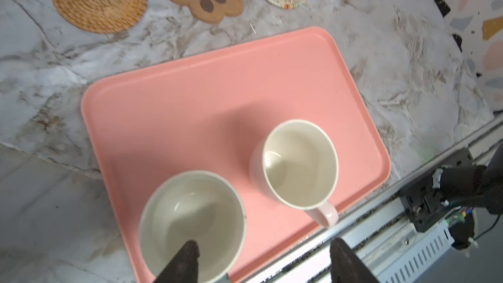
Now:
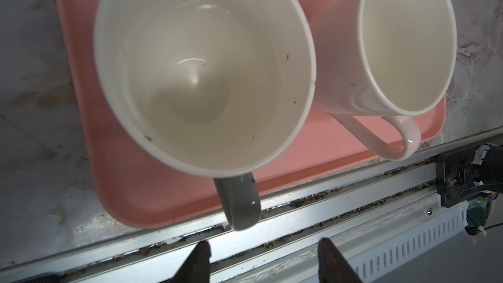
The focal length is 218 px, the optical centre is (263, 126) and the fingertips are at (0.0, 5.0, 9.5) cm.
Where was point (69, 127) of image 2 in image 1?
[122, 263]
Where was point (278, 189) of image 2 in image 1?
[268, 262]
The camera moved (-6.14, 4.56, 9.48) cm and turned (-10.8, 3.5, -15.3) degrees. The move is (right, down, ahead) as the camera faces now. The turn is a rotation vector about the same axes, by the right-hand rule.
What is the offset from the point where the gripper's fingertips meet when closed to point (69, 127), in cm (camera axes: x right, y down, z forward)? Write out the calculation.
In image 1: (122, 263)
Lens distortion: small, but non-square pixels can throw off triangulation
Depth by eye ≈ 14.5 cm
Right of the camera = (x - centre x) * depth / focal length = (69 - 263) * 14.5 / 218 = -12.9 cm
Down from the camera = (y - centre y) * depth / focal length = (127 - 126) * 14.5 / 218 = 0.1 cm
Offset = (right, down, depth) - fingertips = (-12.9, 0.1, 14.5) - (0.0, 5.0, 9.5) = (-12.9, -4.9, 5.0) cm
Between the fingers? no
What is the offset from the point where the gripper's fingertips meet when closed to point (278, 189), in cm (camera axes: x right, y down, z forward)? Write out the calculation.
In image 1: (268, 262)
Lens distortion: small
With the camera's turn undone = (268, 262) rotated by (10.8, -3.5, 15.3) degrees = (227, 207)
Disparity in x = 227 - 278 = -51 px
Pixels from centre = 227 - 263 = -36 px
Depth = (focal length * move right - pixels from centre * move ahead) / disparity = (218 * (-6.14) - (-36) * 9.48) / (-51) = (-1338.52 - (-341.28)) / (-51) = -997.24 / (-51) = 19.6 cm
Right of the camera ≈ 1.4 cm
Down from the camera ≈ 5.2 cm
Offset = (right, down, depth) - fingertips = (1.4, 5.2, 19.6) - (0.0, 5.0, 9.5) = (1.4, 0.2, 10.1) cm
Between the fingers? no
